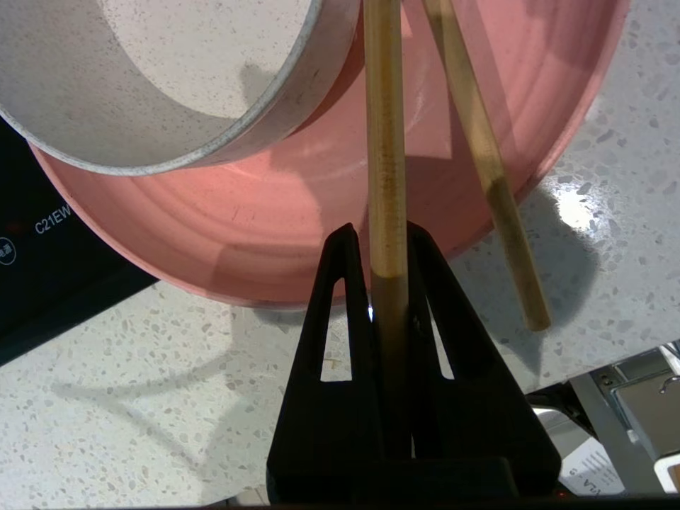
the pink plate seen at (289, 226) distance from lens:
0.174 m.
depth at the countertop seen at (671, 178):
0.145 m.
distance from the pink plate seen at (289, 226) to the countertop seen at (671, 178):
0.129 m.
